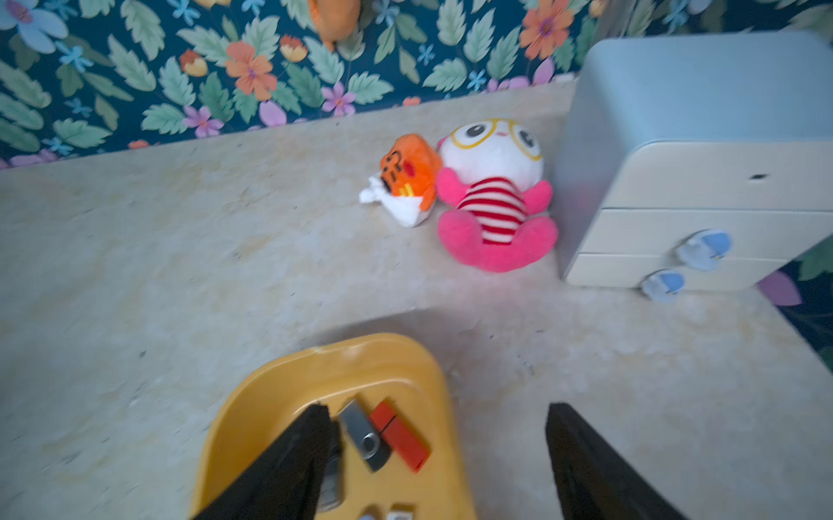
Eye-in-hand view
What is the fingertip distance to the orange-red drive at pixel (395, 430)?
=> 0.164 m
